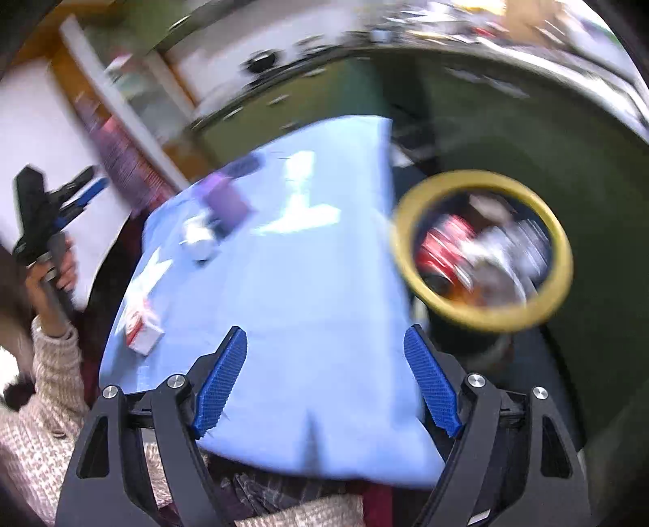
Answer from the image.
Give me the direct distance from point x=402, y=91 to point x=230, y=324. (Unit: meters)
1.288
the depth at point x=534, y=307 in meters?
0.182
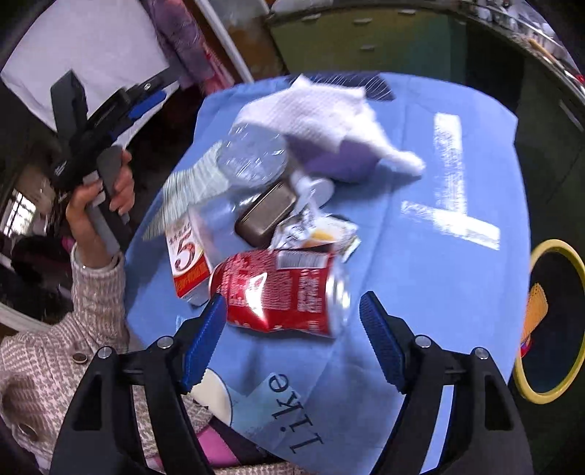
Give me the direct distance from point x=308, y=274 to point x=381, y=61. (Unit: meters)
1.737
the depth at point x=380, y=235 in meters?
0.200
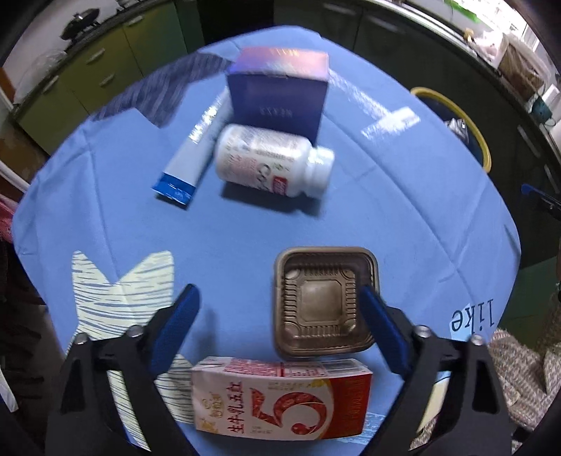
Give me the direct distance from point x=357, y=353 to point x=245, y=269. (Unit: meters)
0.110
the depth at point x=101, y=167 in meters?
0.188
